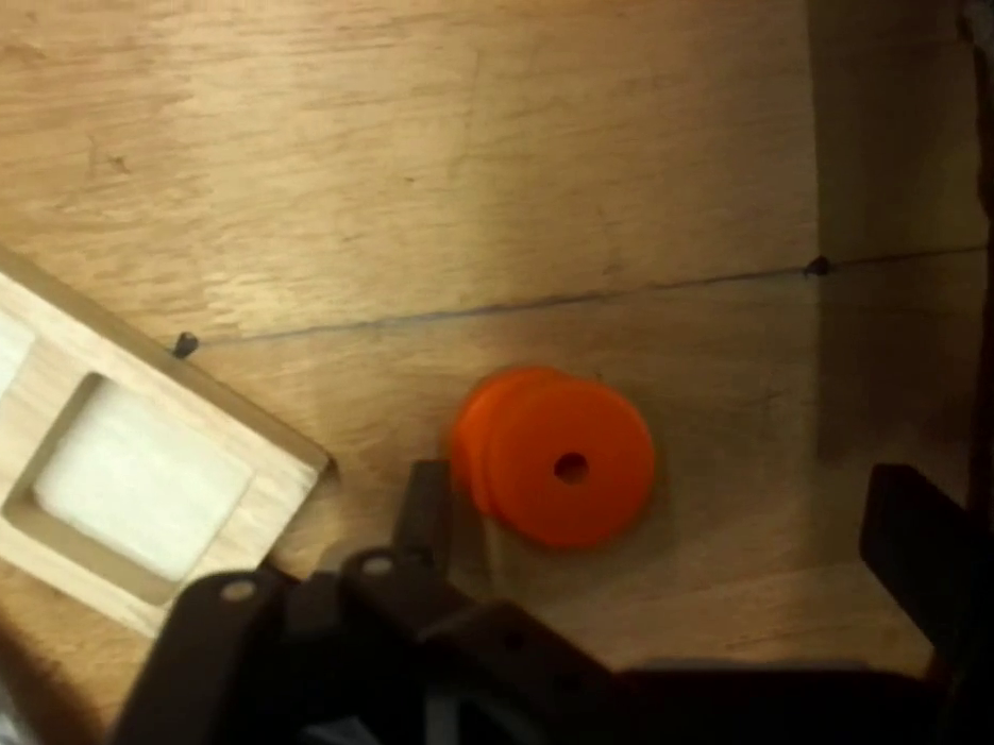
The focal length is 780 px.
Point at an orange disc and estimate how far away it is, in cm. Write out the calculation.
Position in the image: (551, 458)
Edges: (455, 430), (651, 486)
Apparent size = sqrt((651 - 455)**2 + (486 - 430)**2) = 204 px
Actual size ~ 4.5 cm
Distance from the camera = focal length * actual size / apparent size = 780 * 4.5 / 204 = 17.2 cm
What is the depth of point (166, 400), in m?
0.163
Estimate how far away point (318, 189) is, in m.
0.169
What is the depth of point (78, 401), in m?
0.168
